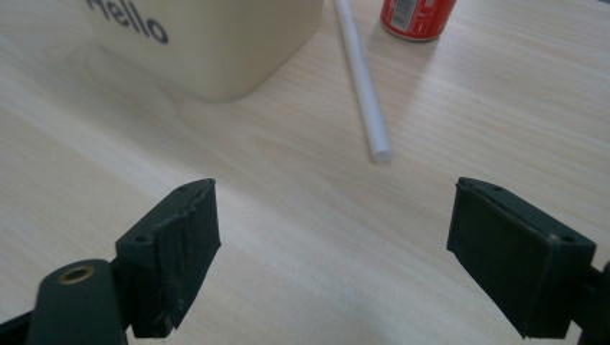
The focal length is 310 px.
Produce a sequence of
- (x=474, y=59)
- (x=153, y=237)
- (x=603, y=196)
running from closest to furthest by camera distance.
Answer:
(x=153, y=237) → (x=603, y=196) → (x=474, y=59)

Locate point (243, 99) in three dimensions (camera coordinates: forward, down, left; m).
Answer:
(0.217, -0.050, 0.042)

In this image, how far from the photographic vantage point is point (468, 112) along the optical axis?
223mm

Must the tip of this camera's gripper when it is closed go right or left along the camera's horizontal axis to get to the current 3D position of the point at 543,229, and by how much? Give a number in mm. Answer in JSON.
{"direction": "right", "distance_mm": 43}

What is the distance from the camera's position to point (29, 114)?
0.201 meters

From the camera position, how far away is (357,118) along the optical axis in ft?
0.702

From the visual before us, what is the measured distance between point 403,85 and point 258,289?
177 millimetres

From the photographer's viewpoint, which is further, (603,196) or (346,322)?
(603,196)

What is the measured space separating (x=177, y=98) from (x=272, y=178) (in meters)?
0.093

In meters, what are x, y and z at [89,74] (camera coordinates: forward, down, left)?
(0.225, -0.071, 0.156)

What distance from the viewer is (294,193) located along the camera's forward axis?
17.9 cm

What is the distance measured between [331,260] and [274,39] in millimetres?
150

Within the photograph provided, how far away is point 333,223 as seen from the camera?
0.558 feet

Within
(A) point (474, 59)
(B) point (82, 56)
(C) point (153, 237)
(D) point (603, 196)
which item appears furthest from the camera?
(A) point (474, 59)

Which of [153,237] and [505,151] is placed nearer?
[153,237]

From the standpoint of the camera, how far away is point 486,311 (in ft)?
0.490

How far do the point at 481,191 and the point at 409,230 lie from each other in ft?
0.298

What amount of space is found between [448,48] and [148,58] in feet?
0.774

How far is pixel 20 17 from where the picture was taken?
10.19 inches

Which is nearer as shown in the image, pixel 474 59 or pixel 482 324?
pixel 482 324

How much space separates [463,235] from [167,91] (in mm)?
205

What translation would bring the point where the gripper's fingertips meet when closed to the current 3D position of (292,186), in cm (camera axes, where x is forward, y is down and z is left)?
(6.9, 0.1, 1.6)

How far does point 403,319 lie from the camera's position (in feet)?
0.476

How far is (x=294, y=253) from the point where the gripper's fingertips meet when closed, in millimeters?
60

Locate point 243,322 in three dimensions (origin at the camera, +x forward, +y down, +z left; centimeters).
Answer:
(14.1, 6.8, 2.7)

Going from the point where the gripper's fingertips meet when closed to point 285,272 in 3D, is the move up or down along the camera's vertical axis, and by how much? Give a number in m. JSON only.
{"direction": "down", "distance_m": 0.043}

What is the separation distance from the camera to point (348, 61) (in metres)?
0.246
